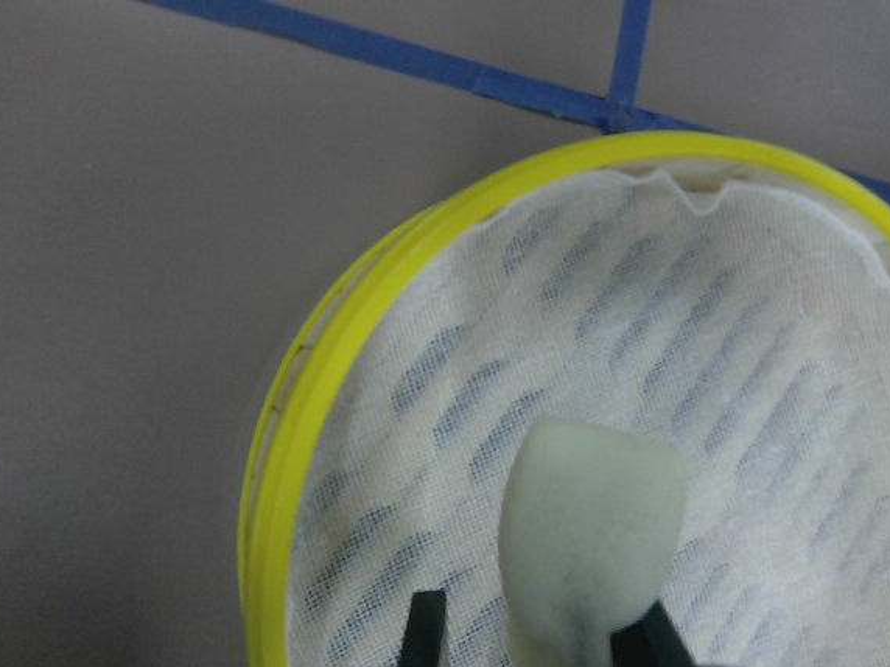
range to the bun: 6 inches
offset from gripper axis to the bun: right by 0 inches, up by 1 inch
